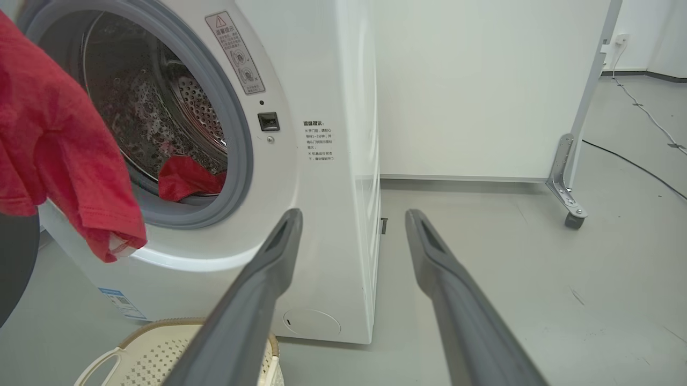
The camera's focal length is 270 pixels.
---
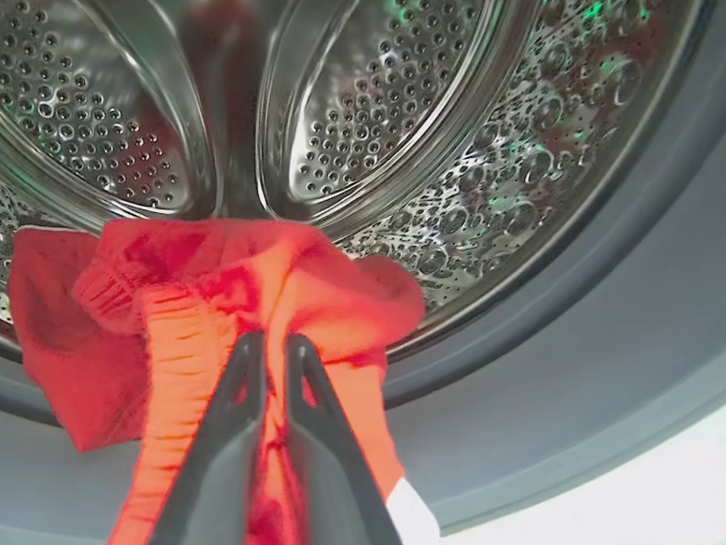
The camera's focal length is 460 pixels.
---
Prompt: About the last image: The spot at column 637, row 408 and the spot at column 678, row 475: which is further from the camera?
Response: The spot at column 678, row 475 sits farther back.

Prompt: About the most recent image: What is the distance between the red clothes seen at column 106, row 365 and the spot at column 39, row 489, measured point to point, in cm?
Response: Estimated: 5 centimeters.

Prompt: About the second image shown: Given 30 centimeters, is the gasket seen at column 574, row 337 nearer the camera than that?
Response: yep

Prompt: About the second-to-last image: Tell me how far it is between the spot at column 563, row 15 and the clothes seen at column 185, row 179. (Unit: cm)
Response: That's roughly 90 centimeters.

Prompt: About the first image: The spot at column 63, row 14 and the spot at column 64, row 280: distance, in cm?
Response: ~84 centimeters

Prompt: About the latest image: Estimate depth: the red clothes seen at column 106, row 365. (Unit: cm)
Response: 15 centimeters from the camera.

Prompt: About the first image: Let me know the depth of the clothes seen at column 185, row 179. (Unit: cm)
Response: The clothes seen at column 185, row 179 sits about 46 centimeters away.

